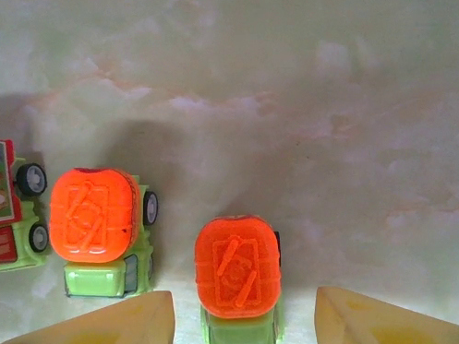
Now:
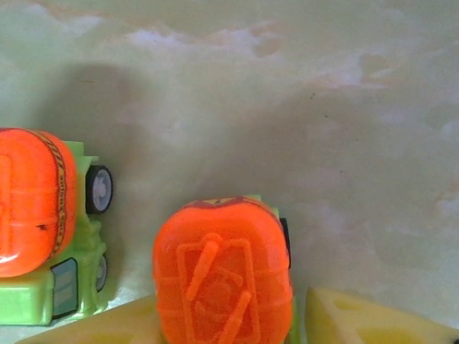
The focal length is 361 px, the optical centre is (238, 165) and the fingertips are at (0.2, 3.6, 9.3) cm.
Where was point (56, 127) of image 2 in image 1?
[118, 164]
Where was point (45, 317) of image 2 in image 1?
[120, 291]
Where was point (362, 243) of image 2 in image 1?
[333, 247]
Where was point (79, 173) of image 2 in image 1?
[140, 197]
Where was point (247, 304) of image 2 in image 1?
[253, 279]
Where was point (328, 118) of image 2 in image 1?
[309, 159]
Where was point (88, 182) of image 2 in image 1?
[144, 202]
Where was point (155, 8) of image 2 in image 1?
[188, 82]
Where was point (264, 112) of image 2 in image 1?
[264, 155]
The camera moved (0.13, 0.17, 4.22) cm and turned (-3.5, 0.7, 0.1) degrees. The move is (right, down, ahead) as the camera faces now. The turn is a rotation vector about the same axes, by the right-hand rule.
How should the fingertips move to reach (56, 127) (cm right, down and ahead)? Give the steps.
In image 1: (118, 164)
Lens distortion: small
Corrected for the turn = (118, 164) rotated by (3.5, -0.7, -0.1) degrees = (113, 142)
Disparity in x = 113 − 56 = 57 px
Pixels from centre = 113 − 238 = -125 px
Depth = (focal length × move right − pixels from centre × move ahead) ÷ disparity = (361 × 0.13 − (-125) × 4.22) ÷ 57 = (46.93 − (-527.5)) ÷ 57 = 574.43 ÷ 57 = 10.1 cm
Right of the camera = (x − centre x) × depth ÷ focal length = (56 − 238) × 10.1 ÷ 361 = -5.1 cm
Down from the camera = (y − centre y) × depth ÷ focal length = (127 − 165) × 10.1 ÷ 361 = -1.1 cm
Offset = (right, down, depth) − fingertips = (-5.1, -1.1, 10.1) − (0.2, 3.6, 9.3) = (-5.3, -4.7, 0.8) cm
Would closing now pinch that exact spot? no
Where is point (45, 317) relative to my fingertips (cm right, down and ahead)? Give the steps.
In image 1: (120, 291)
Lens distortion: small
Corrected for the turn = (120, 291) rotated by (3.5, -0.7, -0.1) degrees = (118, 267)
Disparity in x = 118 − 45 = 73 px
Pixels from centre = 118 − 238 = -120 px
Depth = (focal length × move right − pixels from centre × move ahead) ÷ disparity = (361 × 0.13 − (-120) × 4.22) ÷ 73 = (46.93 − (-506.4)) ÷ 73 = 553.33 ÷ 73 = 7.6 cm
Right of the camera = (x − centre x) × depth ÷ focal length = (45 − 238) × 7.6 ÷ 361 = -4.1 cm
Down from the camera = (y − centre y) × depth ÷ focal length = (317 − 165) × 7.6 ÷ 361 = 3.2 cm
Offset = (right, down, depth) − fingertips = (-4.1, 3.2, 7.6) − (0.2, 3.6, 9.3) = (-4.3, -0.4, -1.7) cm
Would closing now pinch that exact spot? maybe
